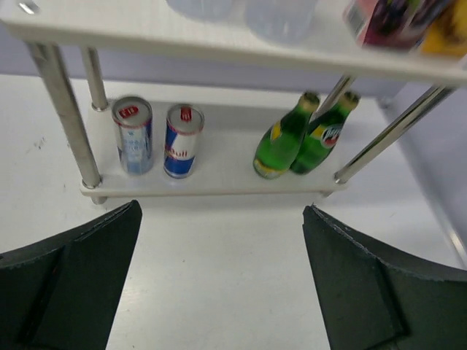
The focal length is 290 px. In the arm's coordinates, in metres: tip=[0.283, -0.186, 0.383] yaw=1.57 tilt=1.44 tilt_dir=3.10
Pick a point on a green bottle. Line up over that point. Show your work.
Green bottle: at (278, 149)
Spot straight below the gripper: (166, 304)
Error right in the picture ≈ 0.138 m
Error up in the picture ≈ 0.217 m
Picture right, in the arm's axes = (cos(yaw), sin(yaw)) = (cos(1.57), sin(1.57)) = (0.001, 1.000)
Picture up, in the arm's axes = (-sin(yaw), cos(yaw)) = (-1.000, 0.001)
Move = error right × picture right + error up × picture up = 0.138 × (0.001, 1.000) + 0.217 × (-1.000, 0.001) = (-0.217, 0.138) m
Target = tip + move = (0.283, -0.186) + (-0.217, 0.138) = (0.066, -0.048) m
Length of the move = √((-0.217)² + 0.138²) = 0.257 m
Lined up before moving (within 0.02 m)? 0.257 ≥ 0.02, so no
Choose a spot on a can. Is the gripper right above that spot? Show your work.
Can: at (185, 119)
Spot straight below the gripper: (166, 304)
Error right in the picture ≈ -0.016 m, ignoring height (the point only appears right of the landing spot because of the viewpoint)
Error up in the picture ≈ 0.208 m
Picture right, in the arm's axes = (cos(yaw), sin(yaw)) = (cos(1.57), sin(1.57)) = (0.001, 1.000)
Picture up, in the arm's axes = (-sin(yaw), cos(yaw)) = (-1.000, 0.001)
Move = error right × picture right + error up × picture up = -0.016 × (0.001, 1.000) + 0.208 × (-1.000, 0.001) = (-0.208, -0.016) m
Target = tip + move = (0.283, -0.186) + (-0.208, -0.016) = (0.075, -0.202) m
Length of the move = √((-0.208)² + (-0.016)²) = 0.209 m
Lined up (within 0.02 m)? 0.209 ≥ 0.02, so no
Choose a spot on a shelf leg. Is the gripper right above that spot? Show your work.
Shelf leg: at (435, 94)
Spot straight below the gripper: (166, 304)
Error right in the picture ≈ 0.294 m
Error up in the picture ≈ 0.226 m
Picture right, in the arm's axes = (cos(yaw), sin(yaw)) = (cos(1.57), sin(1.57)) = (0.001, 1.000)
Picture up, in the arm's axes = (-sin(yaw), cos(yaw)) = (-1.000, 0.001)
Move = error right × picture right + error up × picture up = 0.294 × (0.001, 1.000) + 0.226 × (-1.000, 0.001) = (-0.226, 0.294) m
Target = tip + move = (0.283, -0.186) + (-0.226, 0.294) = (0.057, 0.108) m
Length of the move = √((-0.226)² + 0.294²) = 0.371 m
Lined up (within 0.02 m)? 0.371 ≥ 0.02, so no
